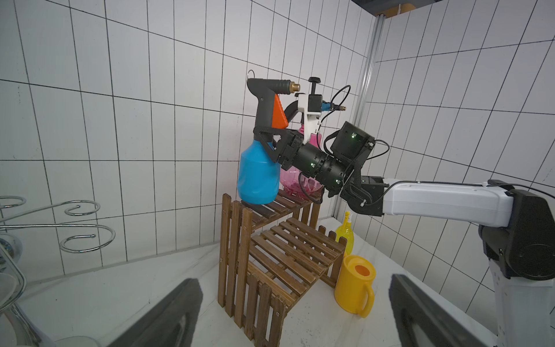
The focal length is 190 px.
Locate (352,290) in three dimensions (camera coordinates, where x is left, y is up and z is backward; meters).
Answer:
(-0.176, -0.295, -0.528)

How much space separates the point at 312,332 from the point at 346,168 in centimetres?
40.5

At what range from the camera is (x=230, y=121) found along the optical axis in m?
0.647

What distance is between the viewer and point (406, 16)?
0.779 meters

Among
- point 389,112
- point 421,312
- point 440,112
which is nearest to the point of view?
point 421,312

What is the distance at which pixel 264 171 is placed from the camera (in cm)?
37.8

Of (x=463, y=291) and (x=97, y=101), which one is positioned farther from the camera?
(x=463, y=291)

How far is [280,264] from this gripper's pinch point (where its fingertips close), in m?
0.406

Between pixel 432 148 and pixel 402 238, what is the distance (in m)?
0.356

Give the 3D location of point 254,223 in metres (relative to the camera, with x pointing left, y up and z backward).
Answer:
(0.065, -0.094, -0.392)

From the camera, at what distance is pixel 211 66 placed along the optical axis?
1.828ft

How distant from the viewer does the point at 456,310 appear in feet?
2.012

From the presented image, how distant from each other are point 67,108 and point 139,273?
1.370ft

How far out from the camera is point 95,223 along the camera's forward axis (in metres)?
0.509

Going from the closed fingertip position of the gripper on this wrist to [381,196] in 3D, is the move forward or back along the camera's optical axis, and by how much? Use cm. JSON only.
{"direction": "forward", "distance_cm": 22.4}

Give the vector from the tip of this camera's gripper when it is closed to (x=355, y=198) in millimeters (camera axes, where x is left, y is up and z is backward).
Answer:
(-114, 12, -228)

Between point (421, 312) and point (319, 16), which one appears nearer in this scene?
point (421, 312)

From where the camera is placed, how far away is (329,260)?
19.88 inches

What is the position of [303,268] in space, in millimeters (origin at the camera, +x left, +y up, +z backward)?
(-39, -208, -460)

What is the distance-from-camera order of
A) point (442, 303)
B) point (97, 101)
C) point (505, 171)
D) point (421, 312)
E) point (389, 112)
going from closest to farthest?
point (421, 312)
point (97, 101)
point (505, 171)
point (442, 303)
point (389, 112)

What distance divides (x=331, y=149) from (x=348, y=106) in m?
0.711

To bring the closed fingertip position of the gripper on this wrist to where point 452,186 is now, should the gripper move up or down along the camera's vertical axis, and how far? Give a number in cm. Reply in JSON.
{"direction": "up", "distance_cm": 3.2}

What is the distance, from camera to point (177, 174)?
1.970 ft

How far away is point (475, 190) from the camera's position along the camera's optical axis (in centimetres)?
30.0

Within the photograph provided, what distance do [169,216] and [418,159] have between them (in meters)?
0.919

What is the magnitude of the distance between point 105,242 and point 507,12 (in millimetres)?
1303

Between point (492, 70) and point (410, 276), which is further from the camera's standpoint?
point (410, 276)
